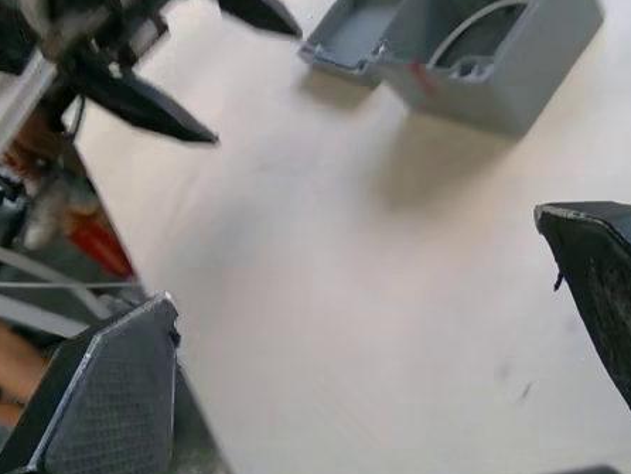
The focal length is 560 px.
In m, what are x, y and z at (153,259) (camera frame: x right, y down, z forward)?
(-0.123, 0.017, 0.420)

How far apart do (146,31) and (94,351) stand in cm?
24.2

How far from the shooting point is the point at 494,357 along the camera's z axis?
20.8cm

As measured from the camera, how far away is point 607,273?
79 millimetres

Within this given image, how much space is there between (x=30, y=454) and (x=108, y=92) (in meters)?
0.24

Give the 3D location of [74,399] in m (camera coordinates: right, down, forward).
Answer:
(-0.031, 0.021, 0.071)

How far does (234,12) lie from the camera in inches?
12.12

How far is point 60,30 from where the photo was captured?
0.897 feet

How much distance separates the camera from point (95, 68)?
27.3 cm

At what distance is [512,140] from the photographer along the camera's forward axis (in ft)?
0.82

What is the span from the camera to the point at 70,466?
0.07 m

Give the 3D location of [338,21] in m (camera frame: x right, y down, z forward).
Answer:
(0.017, -0.152, 0.392)

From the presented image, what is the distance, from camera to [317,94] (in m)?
0.38

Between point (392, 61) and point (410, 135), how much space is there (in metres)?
0.05

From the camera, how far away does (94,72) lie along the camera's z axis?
27.3 centimetres

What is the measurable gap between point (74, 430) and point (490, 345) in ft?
0.57

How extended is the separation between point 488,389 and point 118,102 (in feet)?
0.70

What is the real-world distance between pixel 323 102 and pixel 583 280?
29.7 centimetres
